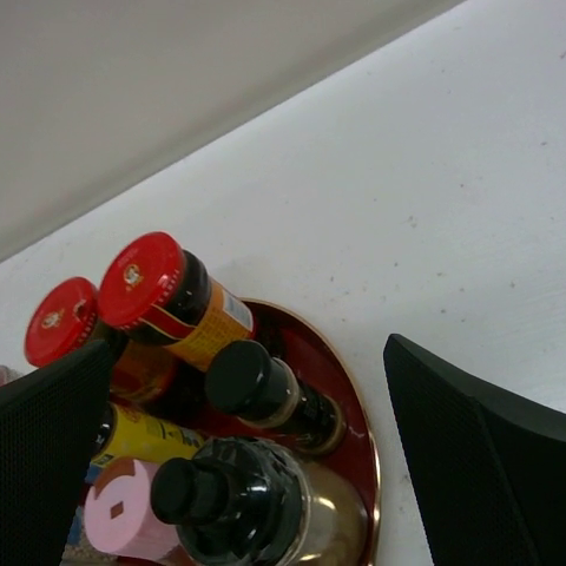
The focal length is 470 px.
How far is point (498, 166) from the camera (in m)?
0.34
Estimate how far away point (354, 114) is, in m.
0.46
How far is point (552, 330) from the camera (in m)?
0.27
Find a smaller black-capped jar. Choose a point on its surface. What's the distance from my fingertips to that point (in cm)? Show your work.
Where the fingertips would meet: pixel (247, 347), depth ~ 14.9 cm
Smaller black-capped jar: pixel (251, 386), depth ~ 23.1 cm
Ahead = object depth - fingertip depth = 23.1 - 14.9 = 8.2 cm
Right of the fingertips ~ 0.0 cm
Down from the fingertips ~ 3.0 cm
Distance = sqrt(ahead**2 + right**2 + down**2) = sqrt(8.2**2 + 0.0**2 + 3.0**2) = 8.7 cm
